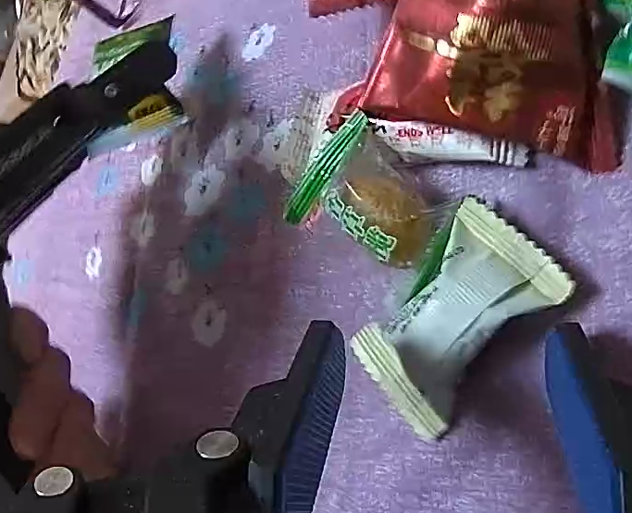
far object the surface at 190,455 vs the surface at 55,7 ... the surface at 55,7
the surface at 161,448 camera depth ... 22.6 cm
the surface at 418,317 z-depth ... 12.8 cm
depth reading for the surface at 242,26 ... 24.7 cm
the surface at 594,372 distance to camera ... 9.2 cm
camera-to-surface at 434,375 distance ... 13.0 cm
